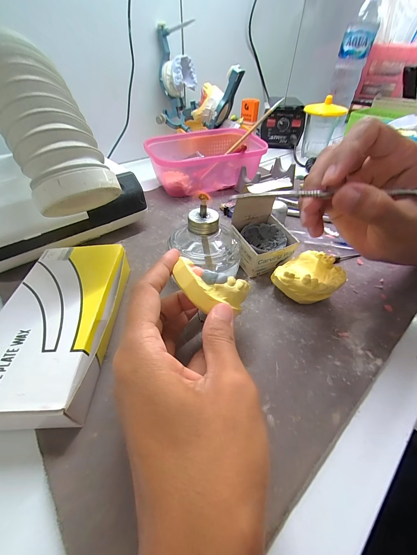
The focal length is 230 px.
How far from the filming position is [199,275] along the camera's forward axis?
6.24 inches

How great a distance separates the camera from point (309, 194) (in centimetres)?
15.6

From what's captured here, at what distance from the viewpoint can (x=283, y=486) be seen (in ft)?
0.426

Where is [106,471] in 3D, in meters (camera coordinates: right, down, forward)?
(-0.059, 0.112, 0.134)

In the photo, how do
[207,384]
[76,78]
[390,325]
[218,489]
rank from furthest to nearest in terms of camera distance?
[76,78], [390,325], [207,384], [218,489]

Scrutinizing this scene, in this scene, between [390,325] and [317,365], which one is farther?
[390,325]

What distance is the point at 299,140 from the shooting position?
0.563 metres

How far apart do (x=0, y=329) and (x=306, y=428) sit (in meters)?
0.222

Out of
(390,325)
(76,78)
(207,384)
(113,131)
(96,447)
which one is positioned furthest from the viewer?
(113,131)

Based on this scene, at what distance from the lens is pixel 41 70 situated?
16.2 cm

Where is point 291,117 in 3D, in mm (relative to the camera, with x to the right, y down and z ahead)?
(193, -374, 541)

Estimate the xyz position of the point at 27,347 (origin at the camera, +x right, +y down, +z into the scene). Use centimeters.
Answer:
(-12.2, 4.7, 15.6)

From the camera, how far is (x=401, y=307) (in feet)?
0.735

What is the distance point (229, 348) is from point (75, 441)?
0.375ft

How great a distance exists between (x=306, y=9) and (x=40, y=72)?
80.8 centimetres

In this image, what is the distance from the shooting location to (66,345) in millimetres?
156

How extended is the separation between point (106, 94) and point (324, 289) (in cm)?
76.6

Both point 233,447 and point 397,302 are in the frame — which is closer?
point 233,447

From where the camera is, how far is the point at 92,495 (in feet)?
0.411

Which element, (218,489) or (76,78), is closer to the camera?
(218,489)

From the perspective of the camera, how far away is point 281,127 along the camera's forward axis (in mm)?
565

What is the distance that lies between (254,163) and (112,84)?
18.04 inches

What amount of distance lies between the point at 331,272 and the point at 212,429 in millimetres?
186
